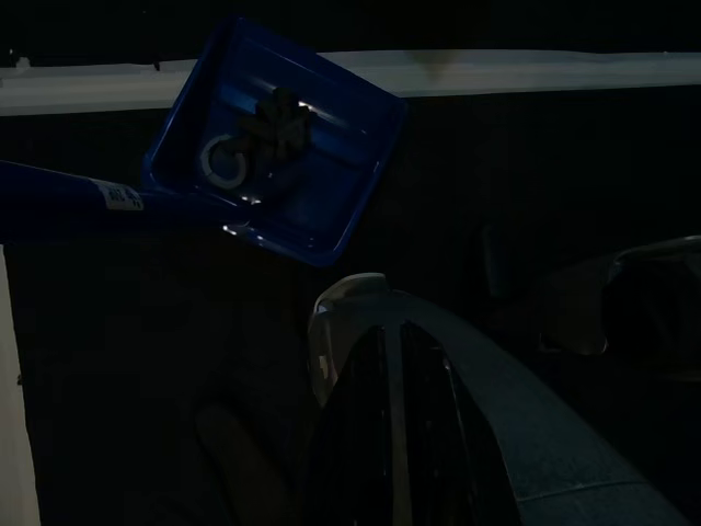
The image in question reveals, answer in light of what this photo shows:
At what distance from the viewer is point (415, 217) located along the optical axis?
0.507 m

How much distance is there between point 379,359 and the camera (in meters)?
0.090

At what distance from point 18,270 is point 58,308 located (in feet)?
0.194

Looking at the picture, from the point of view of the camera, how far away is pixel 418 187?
50.4 centimetres

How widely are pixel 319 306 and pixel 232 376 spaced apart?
274 millimetres

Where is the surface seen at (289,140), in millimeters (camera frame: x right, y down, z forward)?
(-55, -116, 411)

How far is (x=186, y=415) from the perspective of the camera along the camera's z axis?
53.1cm

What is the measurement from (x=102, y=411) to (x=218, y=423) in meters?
0.134

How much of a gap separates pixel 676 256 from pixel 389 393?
0.836 feet

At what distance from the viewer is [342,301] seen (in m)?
0.278

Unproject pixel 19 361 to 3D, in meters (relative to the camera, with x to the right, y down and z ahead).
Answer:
(-0.375, 0.106, 0.510)

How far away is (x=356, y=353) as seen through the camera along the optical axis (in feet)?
0.310

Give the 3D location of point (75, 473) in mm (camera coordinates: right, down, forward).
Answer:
(-319, 240, 524)

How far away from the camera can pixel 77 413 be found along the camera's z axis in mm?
521

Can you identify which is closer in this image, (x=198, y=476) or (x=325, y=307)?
(x=325, y=307)

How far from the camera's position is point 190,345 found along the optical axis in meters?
0.526

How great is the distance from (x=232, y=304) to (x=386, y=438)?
18.51 inches

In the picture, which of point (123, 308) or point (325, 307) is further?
point (123, 308)

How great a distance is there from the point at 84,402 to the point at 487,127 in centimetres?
56.4

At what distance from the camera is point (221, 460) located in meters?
0.531
